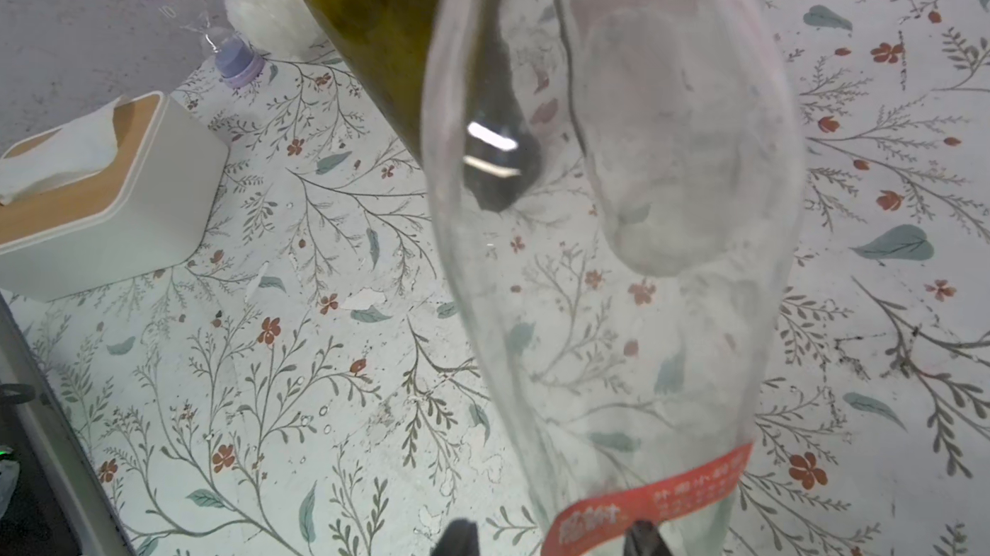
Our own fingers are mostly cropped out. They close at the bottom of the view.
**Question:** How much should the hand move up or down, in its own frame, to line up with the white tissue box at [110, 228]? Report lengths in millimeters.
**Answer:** down by 35 mm

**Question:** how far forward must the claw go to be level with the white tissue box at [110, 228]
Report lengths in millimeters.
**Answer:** 259 mm

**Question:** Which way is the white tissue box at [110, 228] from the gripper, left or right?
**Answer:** left

